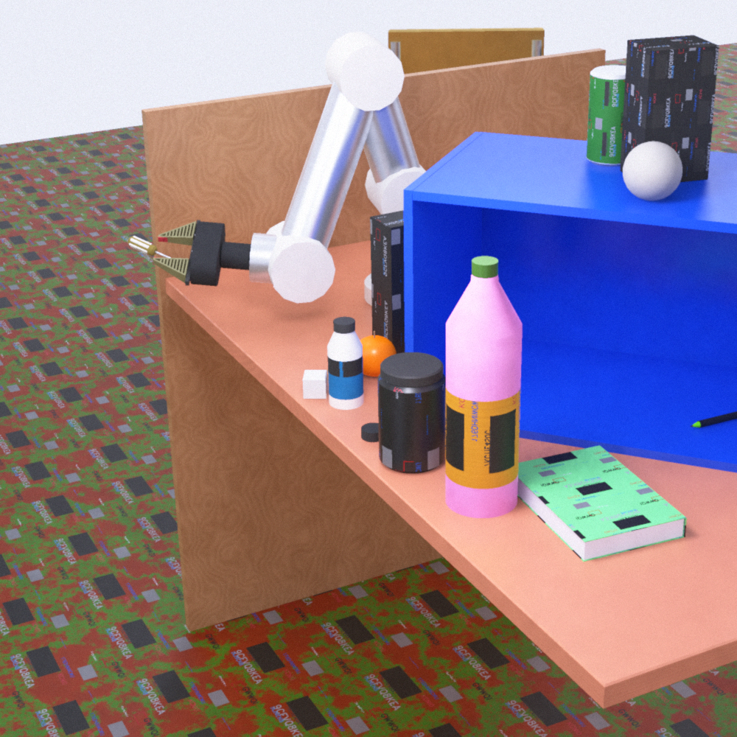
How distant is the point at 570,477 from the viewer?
5.653 feet

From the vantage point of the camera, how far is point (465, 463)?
1666 millimetres

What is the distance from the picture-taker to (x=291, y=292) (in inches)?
85.35

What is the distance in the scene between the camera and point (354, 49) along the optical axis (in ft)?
6.931

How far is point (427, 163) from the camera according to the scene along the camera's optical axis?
2.607 m

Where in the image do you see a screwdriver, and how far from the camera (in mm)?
(144,246), 2200 mm

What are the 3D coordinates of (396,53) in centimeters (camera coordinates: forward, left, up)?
(381.6, -7.7, 85.1)

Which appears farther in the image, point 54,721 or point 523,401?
point 54,721

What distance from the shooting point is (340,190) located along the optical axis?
2168 mm

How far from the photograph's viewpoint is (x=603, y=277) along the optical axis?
2.061 metres

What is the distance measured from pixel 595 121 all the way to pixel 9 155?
14.518 feet

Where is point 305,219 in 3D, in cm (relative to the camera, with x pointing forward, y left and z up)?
(216.2, 9.6, 22.7)

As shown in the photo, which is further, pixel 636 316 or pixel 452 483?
pixel 636 316

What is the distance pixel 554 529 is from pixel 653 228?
551 millimetres

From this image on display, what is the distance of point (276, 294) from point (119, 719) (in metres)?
0.812

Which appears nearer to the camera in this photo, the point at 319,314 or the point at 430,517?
the point at 430,517

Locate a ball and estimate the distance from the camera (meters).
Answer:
[652, 171], 1.695 meters

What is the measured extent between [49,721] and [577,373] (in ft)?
3.824

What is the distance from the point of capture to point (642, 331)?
2.071 m
